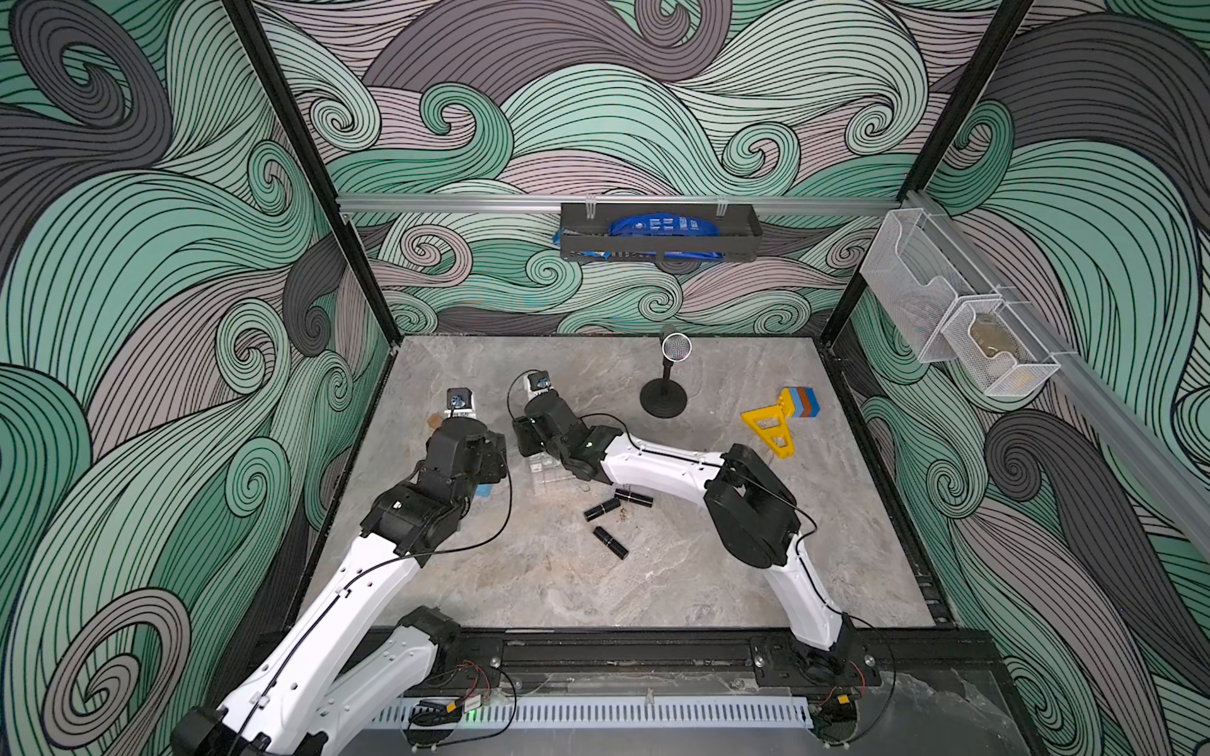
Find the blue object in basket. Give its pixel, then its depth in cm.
(643, 225), 94.4 cm
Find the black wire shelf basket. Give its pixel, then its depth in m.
(591, 232), 0.946 m
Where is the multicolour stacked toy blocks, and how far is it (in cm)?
(805, 402), 106.1 cm
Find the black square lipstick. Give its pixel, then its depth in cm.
(622, 552), 85.3 cm
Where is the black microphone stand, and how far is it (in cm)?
(663, 397), 109.2 cm
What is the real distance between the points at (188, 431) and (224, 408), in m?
0.067
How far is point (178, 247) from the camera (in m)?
0.622
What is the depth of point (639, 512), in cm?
91.7
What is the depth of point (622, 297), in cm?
119.2
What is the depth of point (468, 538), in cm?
88.0
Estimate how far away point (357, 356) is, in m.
1.098
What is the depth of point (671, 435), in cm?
104.5
